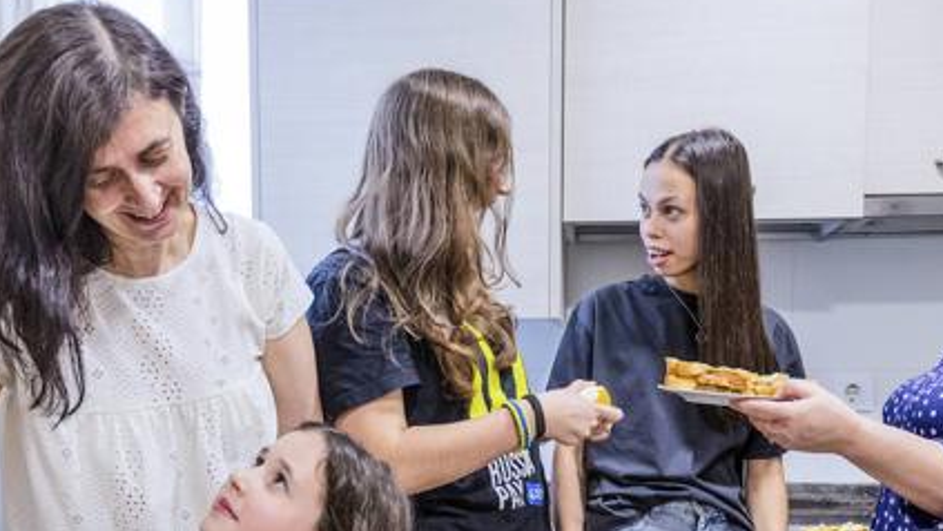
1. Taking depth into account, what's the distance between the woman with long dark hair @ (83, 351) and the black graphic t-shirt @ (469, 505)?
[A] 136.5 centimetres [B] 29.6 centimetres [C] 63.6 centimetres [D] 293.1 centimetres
[C] 63.6 centimetres
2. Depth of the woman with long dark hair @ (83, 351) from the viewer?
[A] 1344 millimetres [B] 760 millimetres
[A] 1344 millimetres
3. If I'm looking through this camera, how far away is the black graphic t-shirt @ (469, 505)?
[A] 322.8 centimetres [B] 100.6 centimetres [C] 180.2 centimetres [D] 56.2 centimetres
[C] 180.2 centimetres
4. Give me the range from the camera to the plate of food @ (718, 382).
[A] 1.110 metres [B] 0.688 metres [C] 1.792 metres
[C] 1.792 metres
